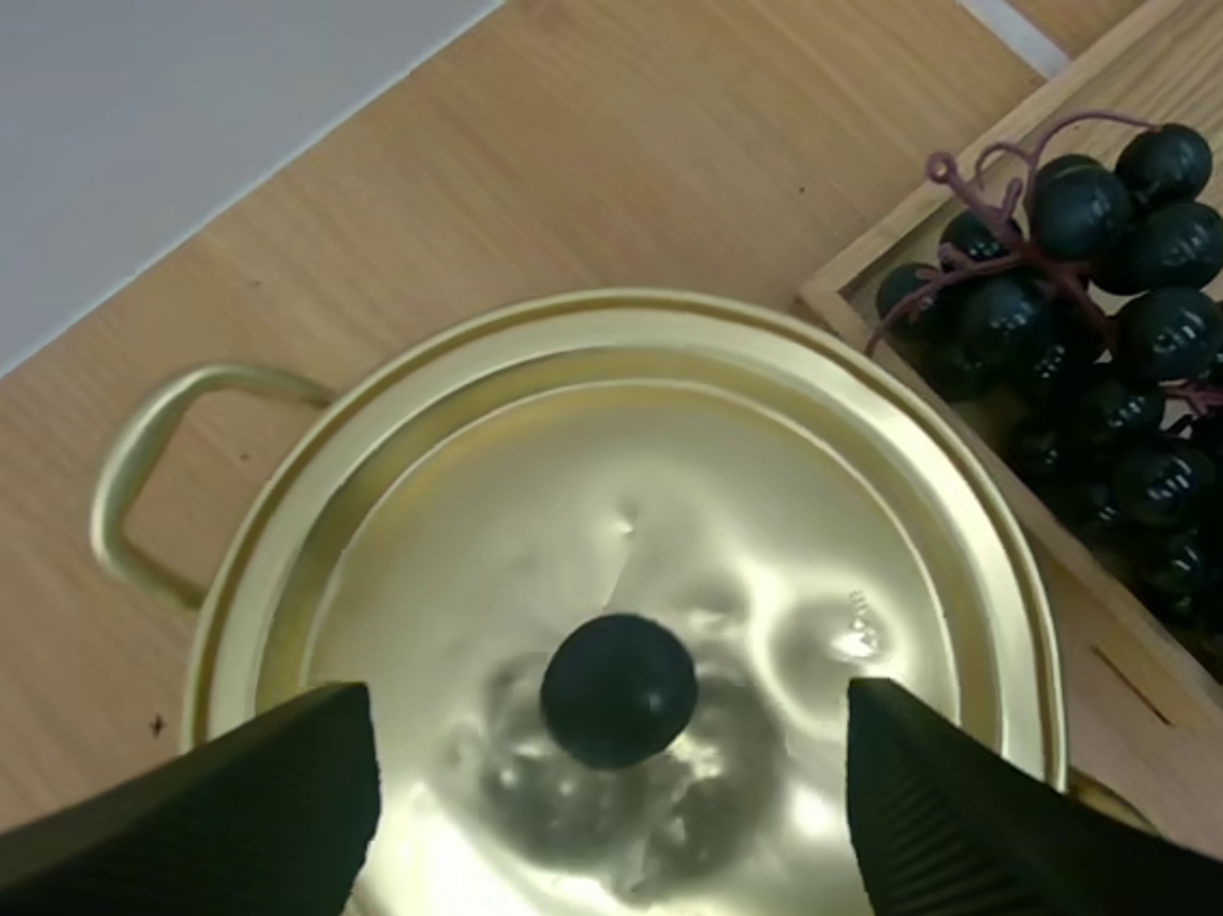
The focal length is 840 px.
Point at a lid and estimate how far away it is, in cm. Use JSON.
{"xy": [706, 505], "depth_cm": 17.2}
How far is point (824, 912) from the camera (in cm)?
15.7
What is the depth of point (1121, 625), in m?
0.216
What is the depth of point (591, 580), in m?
0.166
